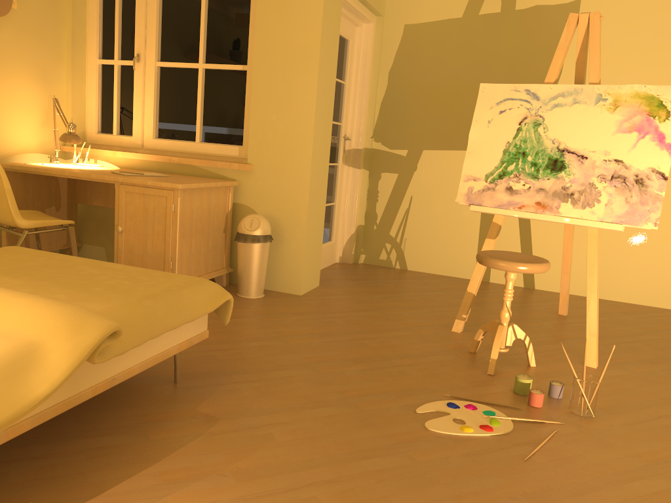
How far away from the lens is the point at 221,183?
3701 mm

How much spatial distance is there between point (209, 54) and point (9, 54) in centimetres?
129

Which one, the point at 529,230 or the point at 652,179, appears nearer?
the point at 652,179

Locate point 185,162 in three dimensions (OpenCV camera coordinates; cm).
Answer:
(-104, -62, 401)

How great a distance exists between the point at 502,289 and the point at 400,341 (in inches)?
71.3

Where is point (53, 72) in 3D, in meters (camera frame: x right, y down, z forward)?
(-2.04, -1.29, 4.19)

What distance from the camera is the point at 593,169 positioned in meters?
3.01

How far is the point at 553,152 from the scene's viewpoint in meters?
3.13

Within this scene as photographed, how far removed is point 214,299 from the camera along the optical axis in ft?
7.57

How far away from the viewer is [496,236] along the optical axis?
3.32 meters

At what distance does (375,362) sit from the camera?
2.79 m

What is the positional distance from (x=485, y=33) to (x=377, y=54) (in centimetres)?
89

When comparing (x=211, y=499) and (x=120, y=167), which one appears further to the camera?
(x=120, y=167)

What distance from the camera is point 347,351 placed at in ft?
9.56

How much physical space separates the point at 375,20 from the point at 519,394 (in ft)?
11.3

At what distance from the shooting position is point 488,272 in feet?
15.9

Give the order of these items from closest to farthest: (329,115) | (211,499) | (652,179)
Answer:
(211,499), (652,179), (329,115)

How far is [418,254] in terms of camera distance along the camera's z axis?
5.04 metres

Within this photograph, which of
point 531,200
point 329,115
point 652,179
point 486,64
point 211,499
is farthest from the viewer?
point 486,64

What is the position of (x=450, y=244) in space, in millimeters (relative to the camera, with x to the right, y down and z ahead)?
(977, -58, 4935)

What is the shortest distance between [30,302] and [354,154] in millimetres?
3613

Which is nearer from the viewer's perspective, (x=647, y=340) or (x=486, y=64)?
(x=647, y=340)

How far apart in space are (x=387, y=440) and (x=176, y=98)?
309 cm
